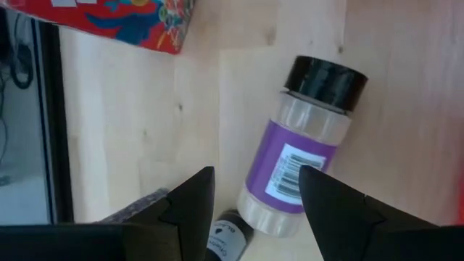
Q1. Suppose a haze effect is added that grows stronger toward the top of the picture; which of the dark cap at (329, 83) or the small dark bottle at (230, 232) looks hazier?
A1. The dark cap

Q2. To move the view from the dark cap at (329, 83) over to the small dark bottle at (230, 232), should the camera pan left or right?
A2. Left

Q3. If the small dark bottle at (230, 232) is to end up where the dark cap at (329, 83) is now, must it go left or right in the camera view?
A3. Right

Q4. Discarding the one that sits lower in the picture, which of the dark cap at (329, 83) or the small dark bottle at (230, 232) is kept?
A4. The dark cap

